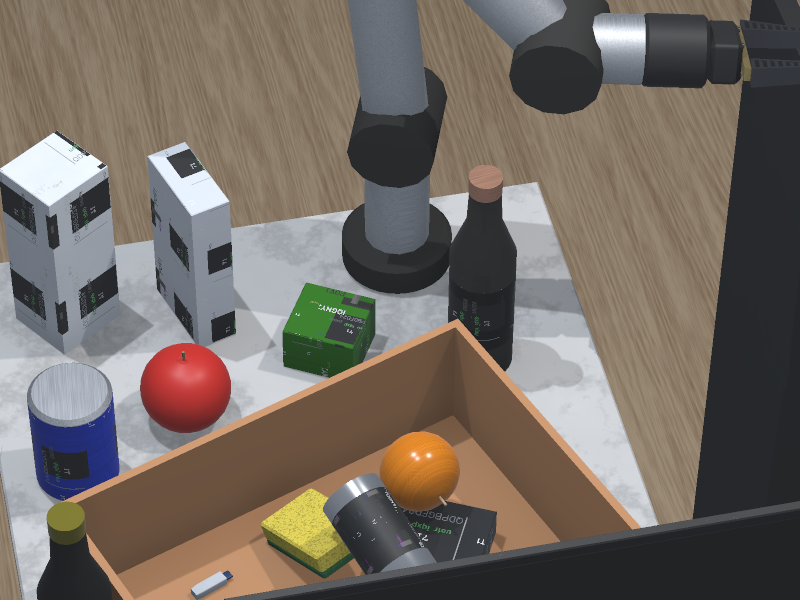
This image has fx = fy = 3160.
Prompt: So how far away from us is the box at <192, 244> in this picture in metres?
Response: 2.82 metres

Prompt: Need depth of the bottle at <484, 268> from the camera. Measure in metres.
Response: 2.79 metres

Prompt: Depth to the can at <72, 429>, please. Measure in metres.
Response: 2.72 metres

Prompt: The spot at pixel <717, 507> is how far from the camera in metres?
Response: 3.41 metres

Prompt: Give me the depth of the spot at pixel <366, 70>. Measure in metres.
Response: 2.80 metres

